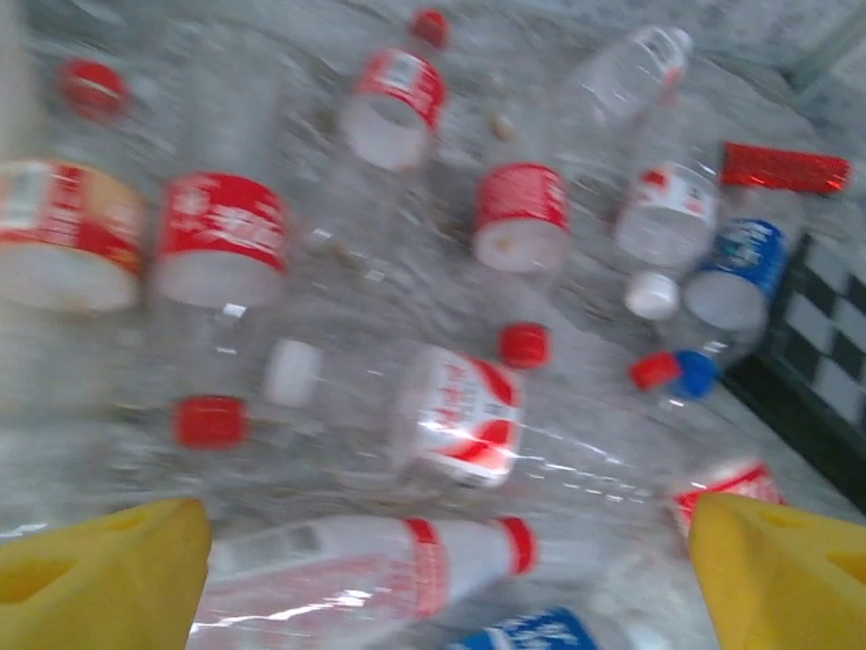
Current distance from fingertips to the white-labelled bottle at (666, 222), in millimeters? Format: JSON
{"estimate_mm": 366}

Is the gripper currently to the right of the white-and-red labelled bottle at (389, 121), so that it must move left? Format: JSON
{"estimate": true}

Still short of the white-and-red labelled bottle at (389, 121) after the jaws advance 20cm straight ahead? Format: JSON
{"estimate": true}

